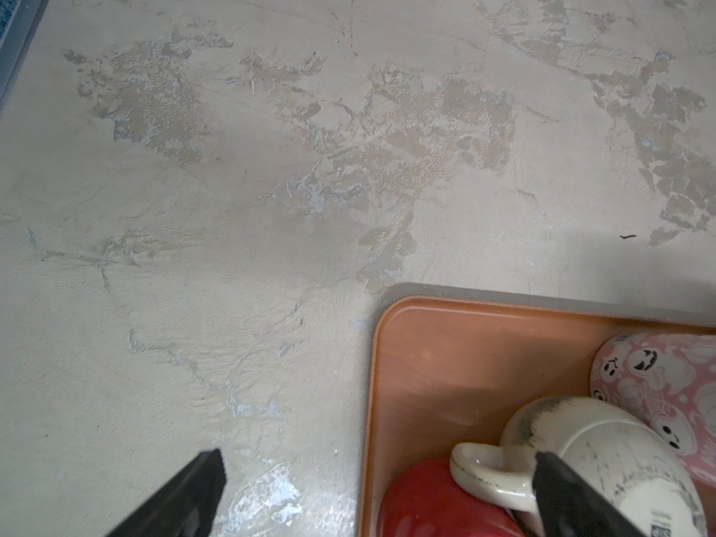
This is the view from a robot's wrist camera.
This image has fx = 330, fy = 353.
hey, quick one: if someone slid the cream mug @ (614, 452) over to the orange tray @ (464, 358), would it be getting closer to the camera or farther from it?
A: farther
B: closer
A
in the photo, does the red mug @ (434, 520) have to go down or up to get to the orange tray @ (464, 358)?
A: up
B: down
A
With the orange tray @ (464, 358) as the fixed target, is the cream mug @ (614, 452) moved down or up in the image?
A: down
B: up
B
